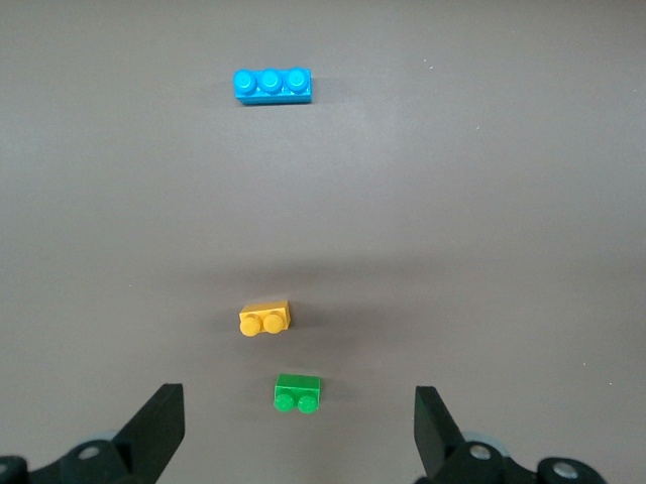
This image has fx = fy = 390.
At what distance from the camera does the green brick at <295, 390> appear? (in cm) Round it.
The camera is 54 centimeters from the green brick at <295, 390>.
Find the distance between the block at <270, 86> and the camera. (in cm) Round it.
Close to 46 centimeters.
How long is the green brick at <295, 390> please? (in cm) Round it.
Maybe 6 centimeters.
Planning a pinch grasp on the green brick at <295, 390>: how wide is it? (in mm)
Probably around 42 millimeters.
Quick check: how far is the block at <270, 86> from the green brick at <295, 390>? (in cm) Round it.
About 40 centimeters apart.
